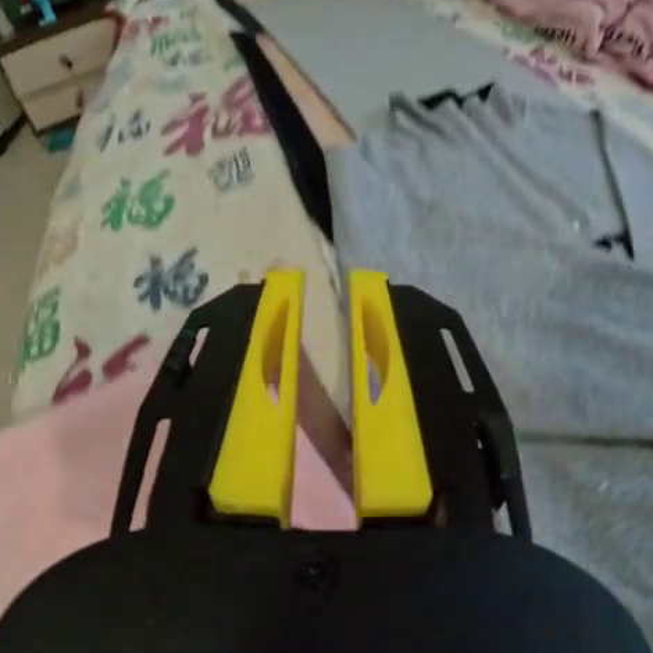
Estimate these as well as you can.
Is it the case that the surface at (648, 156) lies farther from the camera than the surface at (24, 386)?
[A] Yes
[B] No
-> A
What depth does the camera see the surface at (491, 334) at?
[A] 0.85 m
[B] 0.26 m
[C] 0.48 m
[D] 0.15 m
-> C
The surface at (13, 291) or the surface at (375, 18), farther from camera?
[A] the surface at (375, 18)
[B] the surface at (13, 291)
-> B
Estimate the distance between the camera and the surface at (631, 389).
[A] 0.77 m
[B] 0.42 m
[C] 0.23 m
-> B
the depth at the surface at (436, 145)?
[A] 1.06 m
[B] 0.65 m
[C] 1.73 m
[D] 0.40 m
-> B
